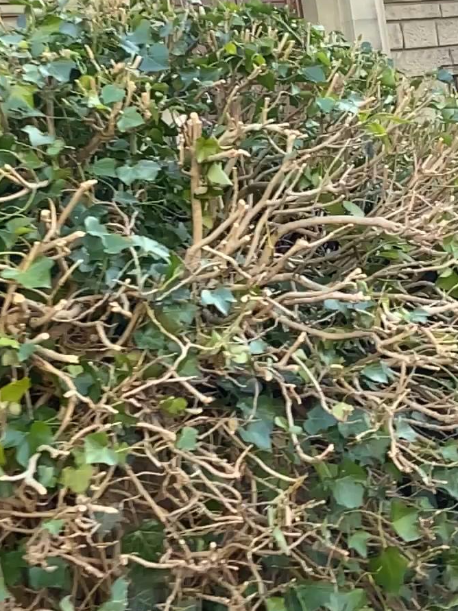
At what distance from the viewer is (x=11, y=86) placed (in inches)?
80.3

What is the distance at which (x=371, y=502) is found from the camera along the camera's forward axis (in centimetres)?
201

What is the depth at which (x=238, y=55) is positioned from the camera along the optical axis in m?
2.38

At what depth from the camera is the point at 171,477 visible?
1.87 meters

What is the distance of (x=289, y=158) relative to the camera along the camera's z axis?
215 cm

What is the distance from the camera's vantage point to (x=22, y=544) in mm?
1739

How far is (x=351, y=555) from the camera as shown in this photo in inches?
77.6

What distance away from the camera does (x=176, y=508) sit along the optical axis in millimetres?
1832

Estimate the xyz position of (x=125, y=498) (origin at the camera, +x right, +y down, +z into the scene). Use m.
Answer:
(-0.17, 0.31, 1.82)

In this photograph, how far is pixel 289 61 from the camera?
246cm
